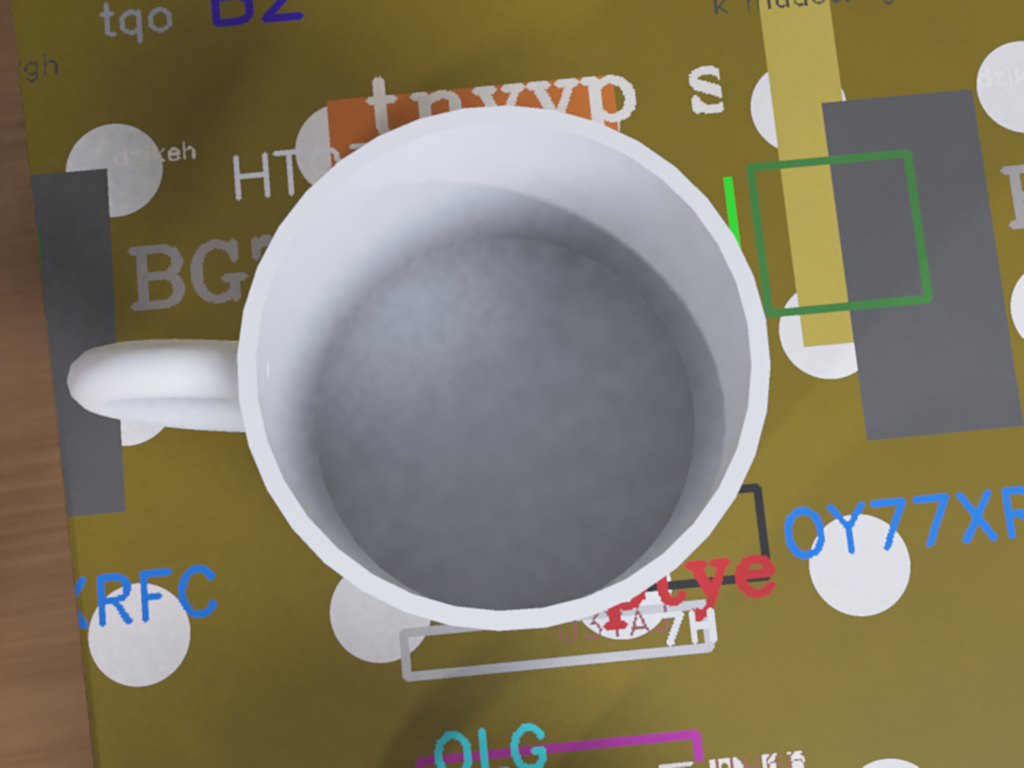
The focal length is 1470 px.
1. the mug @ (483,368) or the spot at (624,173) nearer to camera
the spot at (624,173)
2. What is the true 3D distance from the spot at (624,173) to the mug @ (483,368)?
7.3 centimetres
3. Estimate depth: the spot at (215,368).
24.7 centimetres
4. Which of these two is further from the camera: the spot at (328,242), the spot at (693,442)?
the spot at (693,442)
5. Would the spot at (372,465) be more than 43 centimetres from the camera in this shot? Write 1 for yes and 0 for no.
0
